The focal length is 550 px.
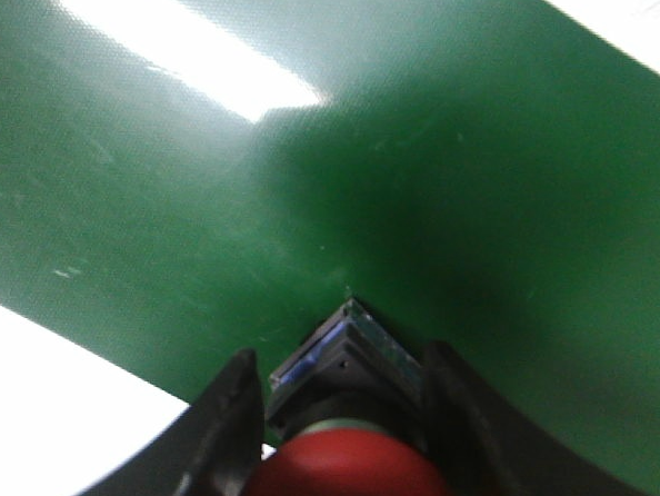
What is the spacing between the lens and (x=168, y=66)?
0.487 feet

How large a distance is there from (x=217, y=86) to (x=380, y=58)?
45mm

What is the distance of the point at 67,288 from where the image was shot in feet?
0.53

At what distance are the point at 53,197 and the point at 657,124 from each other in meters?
0.17

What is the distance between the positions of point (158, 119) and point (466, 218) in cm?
9.0

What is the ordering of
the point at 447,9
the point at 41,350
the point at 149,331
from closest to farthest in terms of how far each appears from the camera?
the point at 447,9 < the point at 149,331 < the point at 41,350

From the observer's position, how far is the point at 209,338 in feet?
0.54

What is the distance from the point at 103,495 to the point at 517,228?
0.410 ft

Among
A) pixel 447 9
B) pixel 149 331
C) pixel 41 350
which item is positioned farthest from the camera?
pixel 41 350

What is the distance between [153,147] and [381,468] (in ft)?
0.36

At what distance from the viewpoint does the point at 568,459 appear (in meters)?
0.07

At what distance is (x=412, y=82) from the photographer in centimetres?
14.8

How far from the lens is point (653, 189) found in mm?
153

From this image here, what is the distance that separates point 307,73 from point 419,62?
0.100ft

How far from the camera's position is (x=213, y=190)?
155 mm

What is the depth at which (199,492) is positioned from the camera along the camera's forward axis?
0.07m

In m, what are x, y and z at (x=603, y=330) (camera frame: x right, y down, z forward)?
(0.081, 0.024, 0.162)

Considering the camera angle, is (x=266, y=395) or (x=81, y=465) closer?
(x=266, y=395)

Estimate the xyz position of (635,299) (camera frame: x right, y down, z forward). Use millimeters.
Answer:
(89, 15, 160)

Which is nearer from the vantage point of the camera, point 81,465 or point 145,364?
point 145,364

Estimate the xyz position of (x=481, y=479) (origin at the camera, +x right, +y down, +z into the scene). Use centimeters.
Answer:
(2.1, 3.2, 7.6)

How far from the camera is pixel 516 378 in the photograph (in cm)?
16.6

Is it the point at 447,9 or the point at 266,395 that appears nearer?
the point at 447,9
